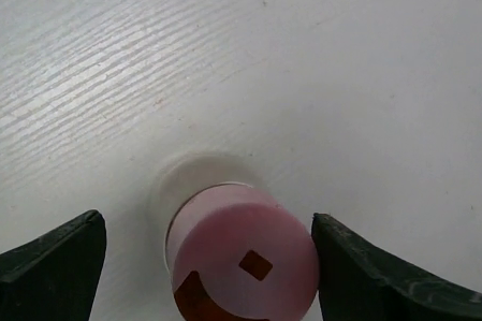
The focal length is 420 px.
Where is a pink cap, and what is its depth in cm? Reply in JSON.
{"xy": [243, 260], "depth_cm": 12.7}
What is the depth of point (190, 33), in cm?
22.1
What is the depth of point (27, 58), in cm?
20.9
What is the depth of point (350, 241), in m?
0.11
